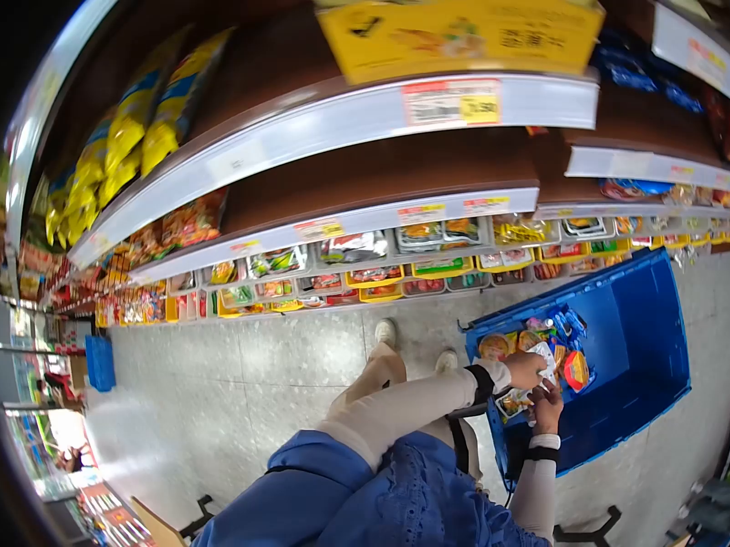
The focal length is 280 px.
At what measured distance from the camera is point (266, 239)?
42.5 centimetres

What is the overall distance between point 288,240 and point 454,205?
25.2 centimetres

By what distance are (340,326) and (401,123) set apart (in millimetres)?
1238

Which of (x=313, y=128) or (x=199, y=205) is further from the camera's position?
(x=199, y=205)

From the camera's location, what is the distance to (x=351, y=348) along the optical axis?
1.31 m

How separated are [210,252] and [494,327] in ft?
1.82

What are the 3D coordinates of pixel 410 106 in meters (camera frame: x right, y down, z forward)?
(0.028, -0.122, 0.174)

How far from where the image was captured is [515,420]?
0.64m

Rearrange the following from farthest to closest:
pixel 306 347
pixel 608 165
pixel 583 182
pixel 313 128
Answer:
pixel 306 347 > pixel 583 182 > pixel 608 165 > pixel 313 128

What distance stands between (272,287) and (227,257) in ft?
1.44

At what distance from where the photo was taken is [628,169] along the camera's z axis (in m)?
0.21

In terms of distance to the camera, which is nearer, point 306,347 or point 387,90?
point 387,90

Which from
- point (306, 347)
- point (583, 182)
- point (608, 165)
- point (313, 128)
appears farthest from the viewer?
point (306, 347)

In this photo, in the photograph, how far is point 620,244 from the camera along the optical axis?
0.59 m

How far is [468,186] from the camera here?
0.33 metres

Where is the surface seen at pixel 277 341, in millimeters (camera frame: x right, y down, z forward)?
(-475, 355, 1423)

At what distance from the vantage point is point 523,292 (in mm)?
1126

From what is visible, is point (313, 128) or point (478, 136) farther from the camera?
point (478, 136)

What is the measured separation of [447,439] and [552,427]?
20.2 centimetres

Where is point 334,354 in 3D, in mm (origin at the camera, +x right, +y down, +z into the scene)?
(-158, 396, 1334)

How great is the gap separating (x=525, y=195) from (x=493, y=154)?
80mm

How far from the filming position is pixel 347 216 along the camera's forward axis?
38.7 cm

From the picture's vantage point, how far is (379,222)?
38.7 cm
